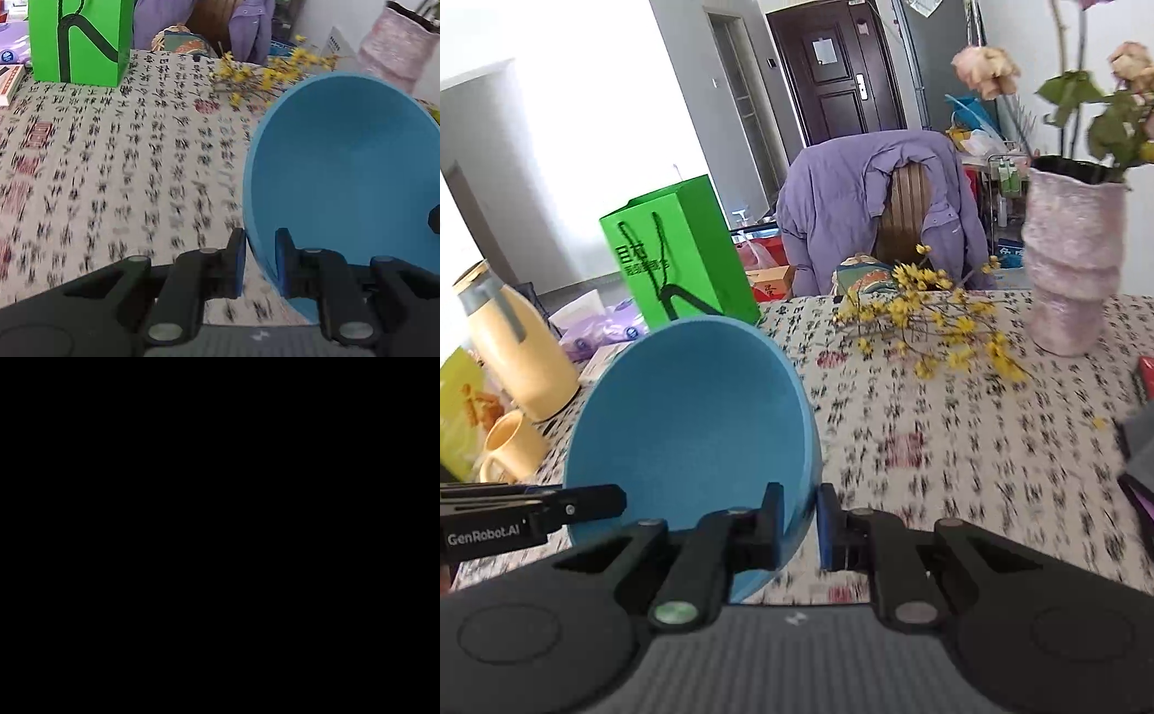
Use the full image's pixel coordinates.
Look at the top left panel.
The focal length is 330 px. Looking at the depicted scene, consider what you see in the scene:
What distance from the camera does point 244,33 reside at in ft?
3.543

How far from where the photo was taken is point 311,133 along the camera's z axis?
19.5 cm

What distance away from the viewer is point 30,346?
0.052m

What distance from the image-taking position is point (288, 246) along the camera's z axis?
11.6cm

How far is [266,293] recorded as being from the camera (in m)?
0.360

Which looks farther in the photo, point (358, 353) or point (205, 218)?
point (205, 218)

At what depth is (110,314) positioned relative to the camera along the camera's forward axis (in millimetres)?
65

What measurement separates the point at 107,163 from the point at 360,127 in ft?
1.139

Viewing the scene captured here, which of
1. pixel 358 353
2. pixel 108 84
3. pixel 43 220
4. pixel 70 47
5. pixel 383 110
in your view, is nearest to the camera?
pixel 358 353

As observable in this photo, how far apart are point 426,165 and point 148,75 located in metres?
0.517

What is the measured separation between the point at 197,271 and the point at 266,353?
3.8 cm

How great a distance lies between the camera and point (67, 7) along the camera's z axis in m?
0.427

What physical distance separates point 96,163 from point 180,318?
15.96 inches

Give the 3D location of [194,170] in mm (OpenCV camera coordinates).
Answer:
(-36, -11, 459)

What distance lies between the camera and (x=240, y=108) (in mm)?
568

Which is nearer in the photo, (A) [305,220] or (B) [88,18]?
(A) [305,220]

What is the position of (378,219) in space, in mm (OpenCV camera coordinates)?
(107, 30, 204)

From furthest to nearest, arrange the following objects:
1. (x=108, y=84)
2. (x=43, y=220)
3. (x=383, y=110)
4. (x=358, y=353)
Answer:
(x=108, y=84) → (x=43, y=220) → (x=383, y=110) → (x=358, y=353)

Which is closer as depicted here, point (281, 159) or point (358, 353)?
point (358, 353)

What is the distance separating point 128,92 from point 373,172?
0.451m

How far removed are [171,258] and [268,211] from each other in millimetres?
214

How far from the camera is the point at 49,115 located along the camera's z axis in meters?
0.473

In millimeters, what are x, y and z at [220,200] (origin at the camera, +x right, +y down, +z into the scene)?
(0, 29, 436)
